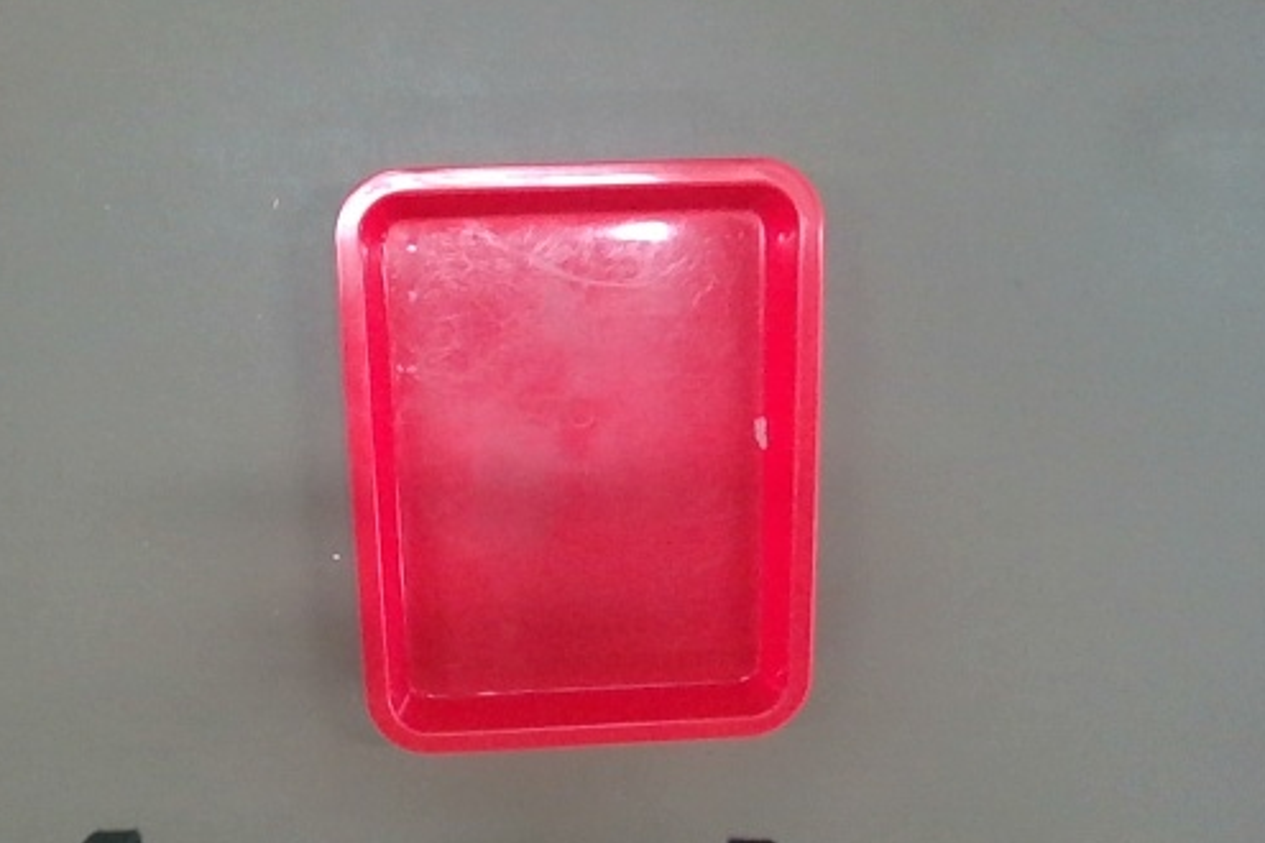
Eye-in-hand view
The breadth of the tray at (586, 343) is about 0.268 m.
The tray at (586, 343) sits 0.573 m from the camera.
